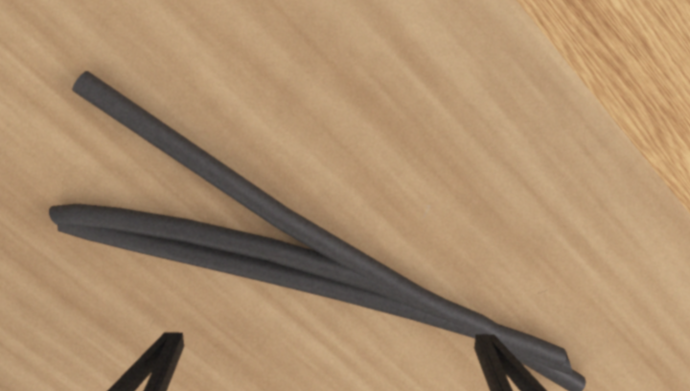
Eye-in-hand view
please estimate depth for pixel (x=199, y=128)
135 millimeters.
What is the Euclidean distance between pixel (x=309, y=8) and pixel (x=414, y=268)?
72 millimeters.
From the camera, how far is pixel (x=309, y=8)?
124 millimeters.
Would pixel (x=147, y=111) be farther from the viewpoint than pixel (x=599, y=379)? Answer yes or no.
No.
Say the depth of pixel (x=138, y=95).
132 millimeters.
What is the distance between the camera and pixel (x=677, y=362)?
158 millimeters.
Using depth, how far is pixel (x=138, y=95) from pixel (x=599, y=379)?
147 millimeters.
